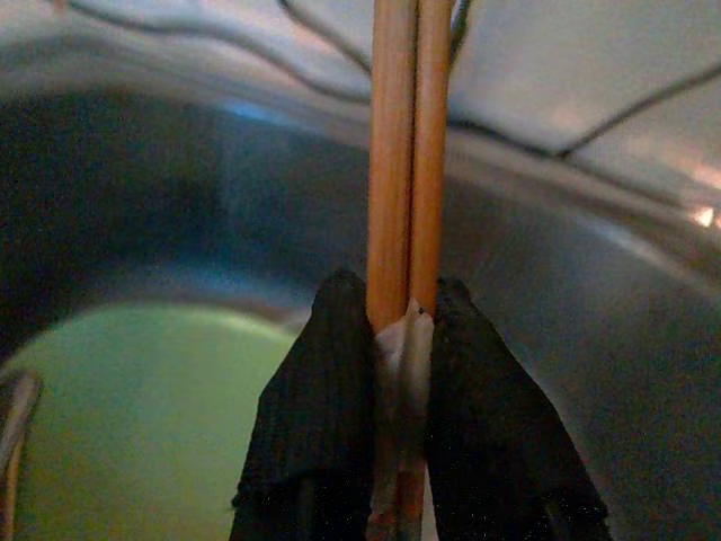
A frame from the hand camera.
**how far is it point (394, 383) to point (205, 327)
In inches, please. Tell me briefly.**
Going straight from point (394, 383) to point (205, 327) covers 9.5in.

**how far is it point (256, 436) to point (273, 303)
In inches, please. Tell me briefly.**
Going straight from point (256, 436) to point (273, 303) covers 13.2in.

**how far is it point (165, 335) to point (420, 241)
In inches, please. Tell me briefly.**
Going straight from point (165, 335) to point (420, 241) covers 10.0in.

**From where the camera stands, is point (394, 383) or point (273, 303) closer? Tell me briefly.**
Of point (394, 383) and point (273, 303), nearest the camera position is point (394, 383).

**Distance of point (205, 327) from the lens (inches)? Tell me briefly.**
From the lens, point (205, 327) is about 11.4in away.

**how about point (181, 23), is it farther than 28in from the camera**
nope

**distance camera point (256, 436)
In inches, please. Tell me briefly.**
Point (256, 436) appears at a camera distance of 2.4in.

